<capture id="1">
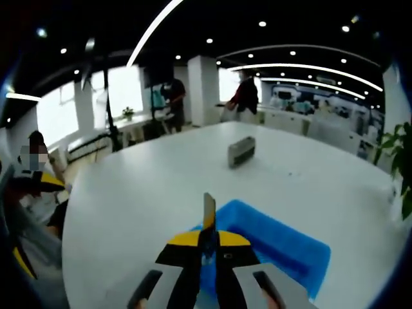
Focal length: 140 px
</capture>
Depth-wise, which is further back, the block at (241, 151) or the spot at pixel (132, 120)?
Of the block at (241, 151) and the spot at pixel (132, 120), the more distant from the viewpoint is the spot at pixel (132, 120).
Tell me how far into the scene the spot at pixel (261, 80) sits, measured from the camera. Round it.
The picture puts the spot at pixel (261, 80) at a depth of 4.8 meters.
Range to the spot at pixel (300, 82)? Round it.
Looking through the camera, the spot at pixel (300, 82) is about 3.9 meters away.
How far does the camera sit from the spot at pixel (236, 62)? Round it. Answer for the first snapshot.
The range from the camera to the spot at pixel (236, 62) is 3.6 meters.
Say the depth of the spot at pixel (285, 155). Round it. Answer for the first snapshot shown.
The camera sees the spot at pixel (285, 155) at a depth of 0.5 meters.
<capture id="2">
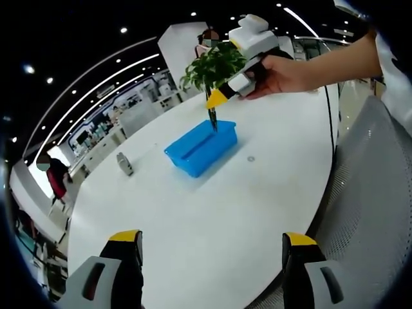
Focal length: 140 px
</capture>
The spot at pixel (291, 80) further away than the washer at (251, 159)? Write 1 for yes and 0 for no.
0
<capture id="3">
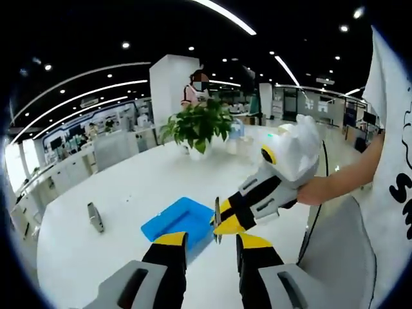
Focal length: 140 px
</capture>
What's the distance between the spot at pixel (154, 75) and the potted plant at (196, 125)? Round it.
In the real scene, the spot at pixel (154, 75) and the potted plant at (196, 125) are separated by 3.1 meters, point to point.
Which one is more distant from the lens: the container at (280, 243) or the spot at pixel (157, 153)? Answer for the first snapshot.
For the container at (280, 243) versus the spot at pixel (157, 153), the deeper object is the spot at pixel (157, 153).
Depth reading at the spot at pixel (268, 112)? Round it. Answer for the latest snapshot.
The spot at pixel (268, 112) is at a depth of 5.1 meters.
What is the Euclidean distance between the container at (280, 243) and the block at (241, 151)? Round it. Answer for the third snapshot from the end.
The real-world distance between the container at (280, 243) and the block at (241, 151) is approximately 0.3 meters.
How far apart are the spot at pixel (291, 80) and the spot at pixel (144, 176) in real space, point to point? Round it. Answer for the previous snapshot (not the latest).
The real-world distance between the spot at pixel (291, 80) and the spot at pixel (144, 176) is approximately 0.5 meters.
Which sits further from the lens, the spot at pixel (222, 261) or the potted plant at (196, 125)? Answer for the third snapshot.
From the camera's viewpoint, the farther of the potted plant at (196, 125) and the spot at pixel (222, 261) is the potted plant at (196, 125).
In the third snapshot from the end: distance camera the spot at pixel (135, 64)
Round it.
Seen from the camera, the spot at pixel (135, 64) lies at a depth of 3.0 meters.
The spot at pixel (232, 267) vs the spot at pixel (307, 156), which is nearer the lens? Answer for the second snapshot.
Of the spot at pixel (307, 156) and the spot at pixel (232, 267), the one nearer the lens is the spot at pixel (232, 267).
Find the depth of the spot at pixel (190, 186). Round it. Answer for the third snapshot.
The spot at pixel (190, 186) has a depth from the camera of 0.5 meters.
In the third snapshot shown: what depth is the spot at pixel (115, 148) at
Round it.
From where the picture was taken, the spot at pixel (115, 148) is about 1.3 meters away.
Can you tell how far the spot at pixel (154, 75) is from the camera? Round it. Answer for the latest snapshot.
The spot at pixel (154, 75) appears at a camera distance of 2.5 meters.
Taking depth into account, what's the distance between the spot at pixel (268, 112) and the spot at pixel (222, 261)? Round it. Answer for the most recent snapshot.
The distance from the spot at pixel (268, 112) to the spot at pixel (222, 261) is 5.9 meters.
